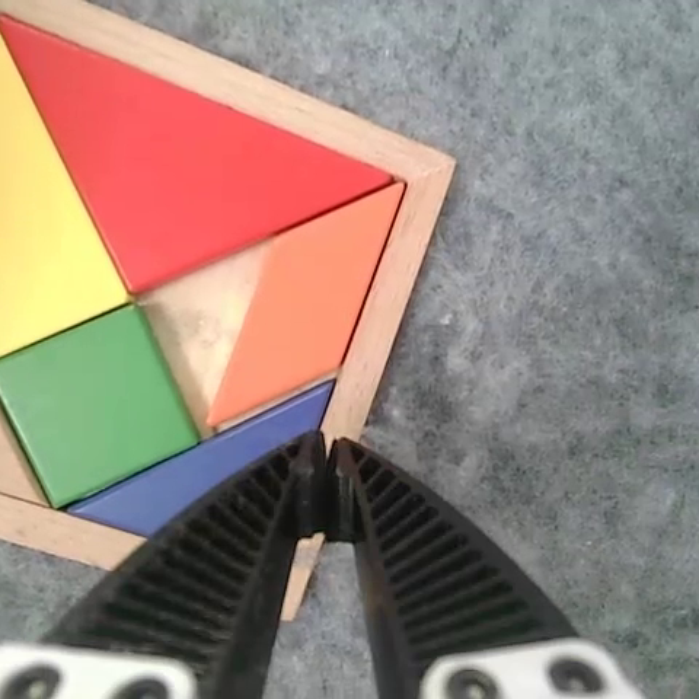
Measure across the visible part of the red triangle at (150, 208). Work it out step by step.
Real size: about 4.6 cm
Opposite edges: (122, 278), (198, 95)
Size in pixels = sqrt((198 - 122)^2 + (278 - 95)^2) = 198 px
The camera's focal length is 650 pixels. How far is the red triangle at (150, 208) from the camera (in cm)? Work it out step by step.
Distance from the camera = focal length * real size / size in pixels = 650 * 4.6 / 198 = 15.1 cm
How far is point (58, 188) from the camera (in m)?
0.149
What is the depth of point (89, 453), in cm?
15.0
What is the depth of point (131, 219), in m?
0.151
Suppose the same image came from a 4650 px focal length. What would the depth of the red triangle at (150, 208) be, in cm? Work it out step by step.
Distance from the camera = focal length * real size / size in pixels = 4650 * 4.6 / 198 = 108.0 cm
